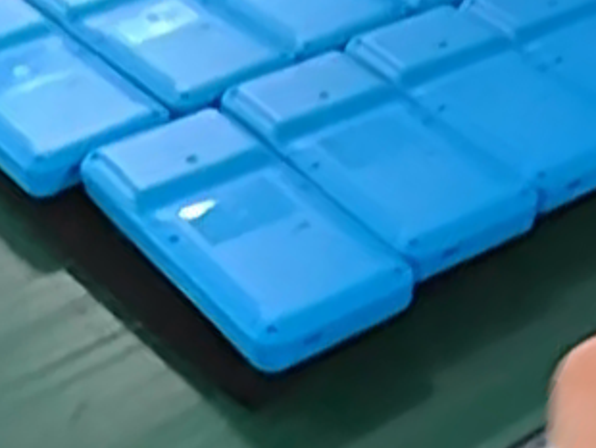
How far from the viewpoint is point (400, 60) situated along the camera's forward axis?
614 mm

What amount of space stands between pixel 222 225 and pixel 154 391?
6.8 cm

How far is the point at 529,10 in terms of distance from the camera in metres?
0.65

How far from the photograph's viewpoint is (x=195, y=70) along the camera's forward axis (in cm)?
60.9

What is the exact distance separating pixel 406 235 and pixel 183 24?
18.9cm

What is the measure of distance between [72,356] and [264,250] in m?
0.08

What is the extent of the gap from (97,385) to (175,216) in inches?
2.82

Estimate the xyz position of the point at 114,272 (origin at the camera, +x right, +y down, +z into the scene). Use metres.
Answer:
(-0.071, 0.018, 0.523)

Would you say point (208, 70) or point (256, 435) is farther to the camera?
point (208, 70)

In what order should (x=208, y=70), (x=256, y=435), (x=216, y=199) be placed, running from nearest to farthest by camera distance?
1. (x=256, y=435)
2. (x=216, y=199)
3. (x=208, y=70)

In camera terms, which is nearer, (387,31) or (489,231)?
(489,231)

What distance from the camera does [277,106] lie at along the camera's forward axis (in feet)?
1.91

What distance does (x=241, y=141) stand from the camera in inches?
21.79

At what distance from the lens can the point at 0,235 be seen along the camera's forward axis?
1.787 ft

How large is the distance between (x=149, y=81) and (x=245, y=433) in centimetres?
19.9

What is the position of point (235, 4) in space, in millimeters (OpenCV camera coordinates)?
(-31, -108, 658)

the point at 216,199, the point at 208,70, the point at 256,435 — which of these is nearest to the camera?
the point at 256,435

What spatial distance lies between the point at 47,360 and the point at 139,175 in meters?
0.08

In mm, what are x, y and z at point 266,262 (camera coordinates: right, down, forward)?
(-12, 14, 494)

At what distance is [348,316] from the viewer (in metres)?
0.48

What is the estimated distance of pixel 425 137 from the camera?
1.864ft

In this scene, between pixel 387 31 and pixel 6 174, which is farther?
pixel 387 31

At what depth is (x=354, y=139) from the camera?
0.56m
